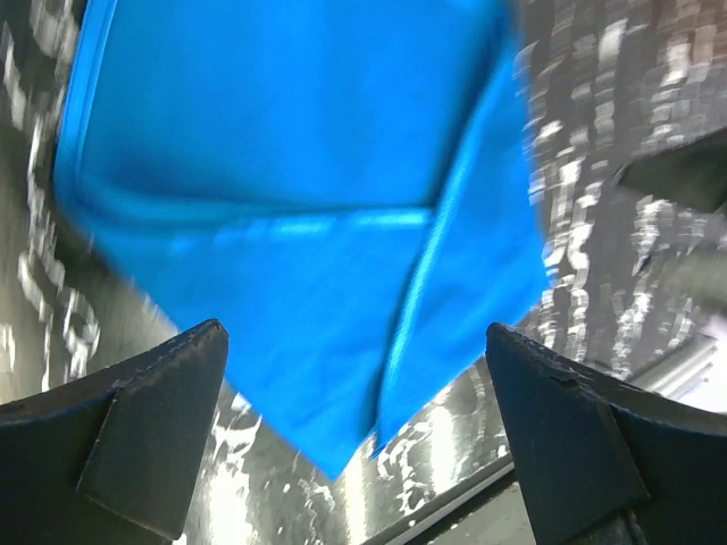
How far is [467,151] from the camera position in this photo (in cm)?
28.4

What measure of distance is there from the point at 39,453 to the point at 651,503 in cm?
9.1

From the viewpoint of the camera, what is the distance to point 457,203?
289mm

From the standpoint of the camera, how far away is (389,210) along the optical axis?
0.261 m

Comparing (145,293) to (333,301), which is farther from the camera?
(333,301)

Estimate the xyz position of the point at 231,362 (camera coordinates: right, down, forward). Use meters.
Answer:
(-0.068, 0.044, 0.225)

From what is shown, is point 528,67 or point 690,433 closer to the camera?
point 690,433

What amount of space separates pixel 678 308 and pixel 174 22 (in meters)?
0.655

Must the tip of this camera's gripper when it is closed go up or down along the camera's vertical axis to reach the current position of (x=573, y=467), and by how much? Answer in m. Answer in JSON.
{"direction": "down", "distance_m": 0.021}

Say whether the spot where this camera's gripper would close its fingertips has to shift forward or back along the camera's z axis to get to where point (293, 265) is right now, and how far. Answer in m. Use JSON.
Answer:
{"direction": "forward", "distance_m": 0.082}

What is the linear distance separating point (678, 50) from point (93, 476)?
1.796 ft

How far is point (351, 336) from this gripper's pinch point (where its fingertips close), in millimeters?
118

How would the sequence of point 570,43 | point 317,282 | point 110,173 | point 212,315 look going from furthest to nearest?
point 570,43 → point 317,282 → point 212,315 → point 110,173

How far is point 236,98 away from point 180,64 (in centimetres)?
2.6

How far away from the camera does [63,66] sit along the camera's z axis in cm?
16.1

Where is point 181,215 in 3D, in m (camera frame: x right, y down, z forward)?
(-0.078, -0.026, 0.187)

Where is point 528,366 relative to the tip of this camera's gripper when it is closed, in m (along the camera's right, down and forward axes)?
(0.045, 0.004, -0.033)

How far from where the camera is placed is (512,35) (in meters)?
0.287

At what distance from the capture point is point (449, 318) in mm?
311

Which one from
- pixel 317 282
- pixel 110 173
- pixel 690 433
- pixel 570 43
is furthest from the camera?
pixel 570 43

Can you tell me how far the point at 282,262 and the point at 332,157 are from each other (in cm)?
6.1

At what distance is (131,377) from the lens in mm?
93

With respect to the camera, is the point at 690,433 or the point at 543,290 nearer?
the point at 690,433

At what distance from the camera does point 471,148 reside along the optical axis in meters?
0.287

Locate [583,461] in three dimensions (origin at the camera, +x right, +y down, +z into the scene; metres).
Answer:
(0.044, 0.037, 0.088)

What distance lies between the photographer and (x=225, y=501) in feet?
0.811

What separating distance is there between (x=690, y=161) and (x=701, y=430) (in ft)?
0.784
